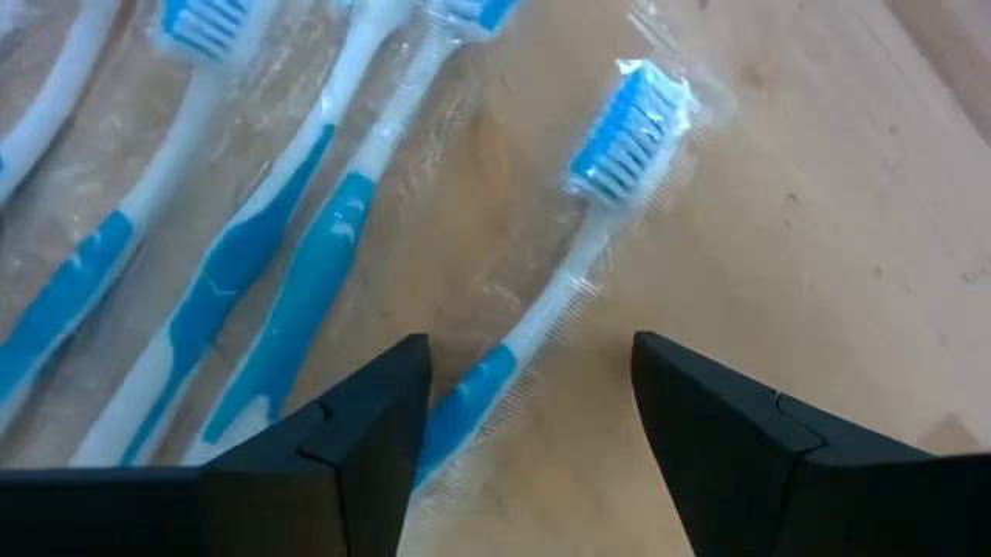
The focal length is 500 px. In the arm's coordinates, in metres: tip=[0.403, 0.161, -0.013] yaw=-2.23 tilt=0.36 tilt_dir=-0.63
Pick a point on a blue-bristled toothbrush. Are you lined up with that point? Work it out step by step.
Blue-bristled toothbrush: at (617, 170)
Going straight down, the gripper lands at: (541, 358)
Offset right in the image ≈ 0.013 m
Offset up in the image ≈ 0.038 m
Image right, in the arm's axes = (cos(yaw), sin(yaw)) = (cos(-2.23), sin(-2.23)) = (-0.612, -0.790)
Image up, in the arm's axes = (-sin(yaw), cos(yaw)) = (0.790, -0.612)
Move = offset right * image right + offset up * image up = 0.013 * (-0.612, -0.790) + 0.038 * (0.790, -0.612) = (0.022, -0.034) m
Goal = tip + move = (0.403, 0.161) + (0.022, -0.034) = (0.425, 0.127) m
Length of the move = sqrt(0.022^2 + (-0.034)^2) = 0.040 m
Lined up (within 0.02 m)? 0.040 >= 0.02, so no
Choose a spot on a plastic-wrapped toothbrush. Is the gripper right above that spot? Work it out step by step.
Plastic-wrapped toothbrush: at (25, 141)
Going straight down, the gripper lands at: (541, 358)
Offset right in the image ≈ -0.101 m
Offset up in the image ≈ 0.044 m
Image right, in the arm's axes = (cos(yaw), sin(yaw)) = (cos(-2.23), sin(-2.23)) = (-0.612, -0.790)
Image up, in the arm's axes = (-sin(yaw), cos(yaw)) = (0.790, -0.612)
Move = offset right * image right + offset up * image up = -0.101 * (-0.612, -0.790) + 0.044 * (0.790, -0.612) = (0.097, 0.053) m
Goal = tip + move = (0.403, 0.161) + (0.097, 0.053) = (0.500, 0.214) m
Length of the move = sqrt(0.097^2 + 0.053^2) = 0.111 m
Lined up (within 0.02 m)? 0.111 >= 0.02, so no
